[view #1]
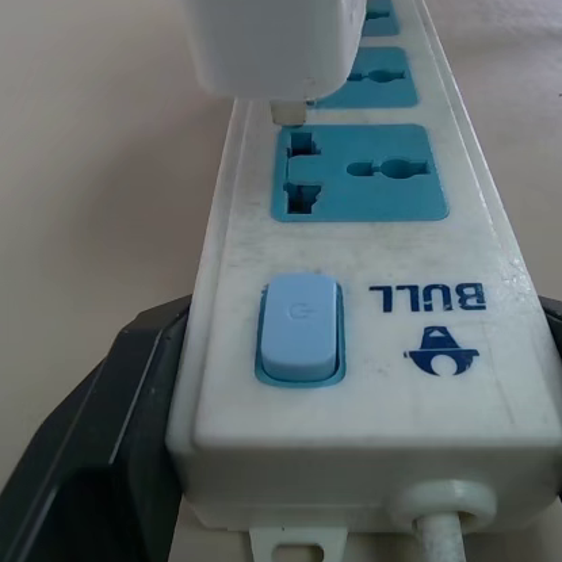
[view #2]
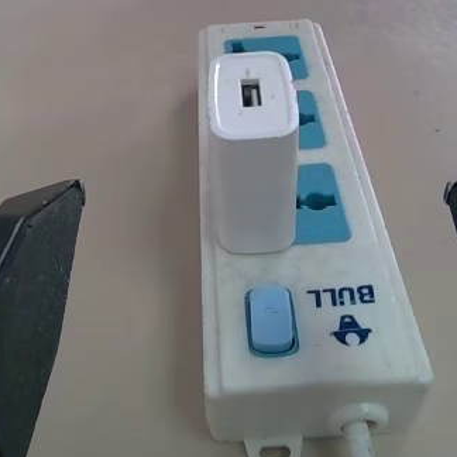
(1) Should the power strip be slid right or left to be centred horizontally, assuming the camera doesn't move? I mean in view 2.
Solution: left
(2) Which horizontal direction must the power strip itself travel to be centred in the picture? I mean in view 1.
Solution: left
